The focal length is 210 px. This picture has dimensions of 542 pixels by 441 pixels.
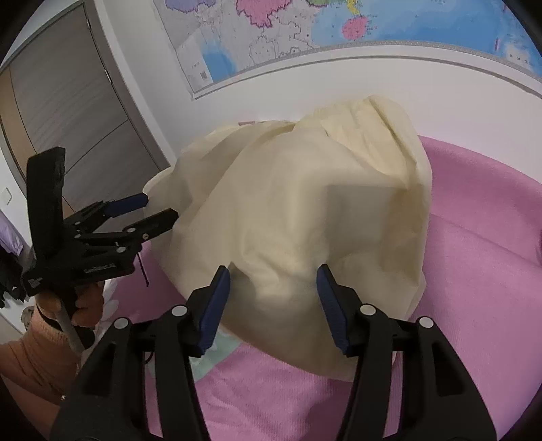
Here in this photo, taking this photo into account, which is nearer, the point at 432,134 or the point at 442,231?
the point at 442,231

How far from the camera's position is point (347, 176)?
129 millimetres

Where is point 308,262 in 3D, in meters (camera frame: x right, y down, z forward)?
(0.019, 0.025, 0.111)

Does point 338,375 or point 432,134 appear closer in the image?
point 338,375

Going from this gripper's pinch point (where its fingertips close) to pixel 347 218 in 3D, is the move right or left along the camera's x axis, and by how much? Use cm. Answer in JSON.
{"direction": "right", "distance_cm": 4.3}

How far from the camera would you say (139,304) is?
0.209 meters

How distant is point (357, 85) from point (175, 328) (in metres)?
0.294

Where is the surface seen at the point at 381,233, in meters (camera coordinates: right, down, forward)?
(0.069, 0.010, 0.121)

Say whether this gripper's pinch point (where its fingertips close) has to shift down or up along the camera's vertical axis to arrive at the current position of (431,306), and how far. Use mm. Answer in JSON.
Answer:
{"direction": "down", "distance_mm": 32}

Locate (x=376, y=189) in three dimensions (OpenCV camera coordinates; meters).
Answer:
(0.069, -0.019, 0.127)

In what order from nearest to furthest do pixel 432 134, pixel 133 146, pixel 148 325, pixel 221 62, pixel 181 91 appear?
pixel 148 325 → pixel 432 134 → pixel 221 62 → pixel 181 91 → pixel 133 146

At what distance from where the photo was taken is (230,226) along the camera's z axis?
133 mm

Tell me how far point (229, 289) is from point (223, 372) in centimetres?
9.0

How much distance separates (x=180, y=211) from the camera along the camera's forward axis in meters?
0.179

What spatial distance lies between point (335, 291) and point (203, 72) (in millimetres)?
545

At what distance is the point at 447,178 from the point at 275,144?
7.95 inches

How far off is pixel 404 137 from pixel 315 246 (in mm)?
123

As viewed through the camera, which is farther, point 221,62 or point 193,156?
point 221,62

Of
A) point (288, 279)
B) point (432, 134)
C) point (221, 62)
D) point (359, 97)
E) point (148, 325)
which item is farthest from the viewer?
point (221, 62)

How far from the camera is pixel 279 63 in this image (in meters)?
0.263

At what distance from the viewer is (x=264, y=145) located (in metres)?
0.172

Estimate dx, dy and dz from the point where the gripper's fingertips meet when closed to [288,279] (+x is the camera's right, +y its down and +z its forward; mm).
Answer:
(7, -3, -20)

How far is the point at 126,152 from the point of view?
1044 mm

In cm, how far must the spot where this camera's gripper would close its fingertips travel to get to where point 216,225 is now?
5.2

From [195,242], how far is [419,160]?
176 mm

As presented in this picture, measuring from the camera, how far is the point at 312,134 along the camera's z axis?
16.6 centimetres

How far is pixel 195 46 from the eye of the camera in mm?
345
